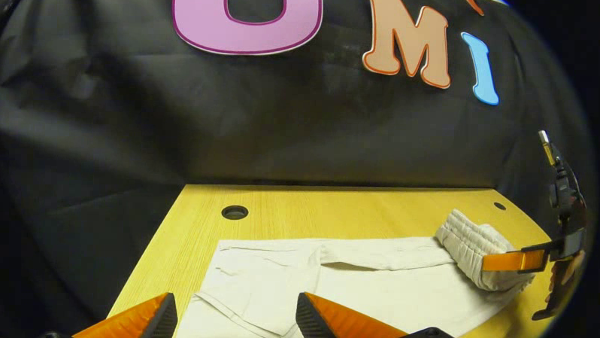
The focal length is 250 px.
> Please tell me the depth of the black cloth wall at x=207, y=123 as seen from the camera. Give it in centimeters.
46.9 centimeters
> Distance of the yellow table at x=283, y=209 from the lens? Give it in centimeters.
51.5 centimeters
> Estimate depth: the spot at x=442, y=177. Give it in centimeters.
68.7 centimeters
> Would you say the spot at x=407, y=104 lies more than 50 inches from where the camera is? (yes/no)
No
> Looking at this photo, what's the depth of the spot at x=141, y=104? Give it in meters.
0.400 meters
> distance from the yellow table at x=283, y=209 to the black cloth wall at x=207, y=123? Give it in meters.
0.265 meters
